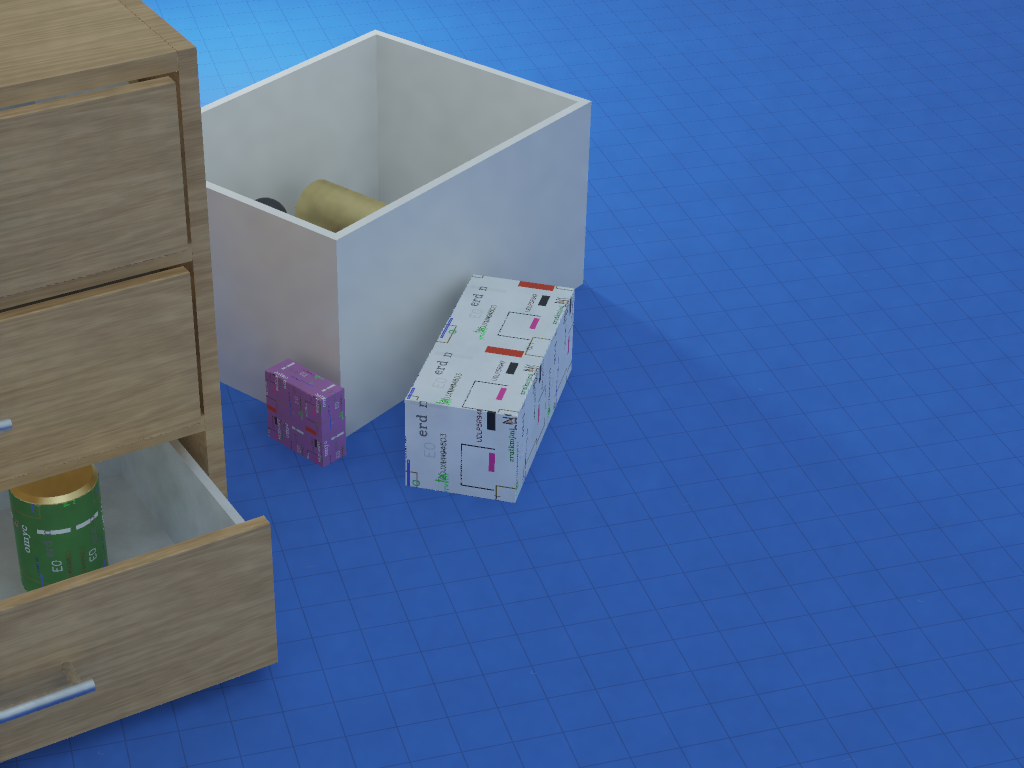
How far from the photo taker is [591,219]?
2.34 meters

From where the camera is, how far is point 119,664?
1541 millimetres

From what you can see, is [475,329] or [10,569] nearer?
[10,569]

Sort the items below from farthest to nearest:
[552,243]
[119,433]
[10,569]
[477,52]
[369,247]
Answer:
1. [477,52]
2. [552,243]
3. [369,247]
4. [10,569]
5. [119,433]

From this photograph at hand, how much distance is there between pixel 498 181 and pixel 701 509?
401 millimetres

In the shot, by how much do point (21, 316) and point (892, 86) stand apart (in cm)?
151.5

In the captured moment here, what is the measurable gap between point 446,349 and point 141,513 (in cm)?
32.6

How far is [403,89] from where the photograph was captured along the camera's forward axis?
7.346 ft

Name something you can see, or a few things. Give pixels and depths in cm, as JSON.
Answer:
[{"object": "can", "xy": [59, 527], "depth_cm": 164.1}]

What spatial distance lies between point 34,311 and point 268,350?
464mm

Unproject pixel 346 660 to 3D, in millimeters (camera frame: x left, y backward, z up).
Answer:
(138, -1660, -231)

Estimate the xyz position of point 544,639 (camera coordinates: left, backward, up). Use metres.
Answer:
(-0.028, -1.688, -0.217)

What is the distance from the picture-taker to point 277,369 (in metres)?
1.90

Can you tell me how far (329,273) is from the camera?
184.4 centimetres

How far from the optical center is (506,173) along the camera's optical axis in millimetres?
2007

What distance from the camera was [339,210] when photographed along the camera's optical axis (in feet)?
6.99

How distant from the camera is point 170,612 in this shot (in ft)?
5.06

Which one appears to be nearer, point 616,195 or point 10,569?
point 10,569
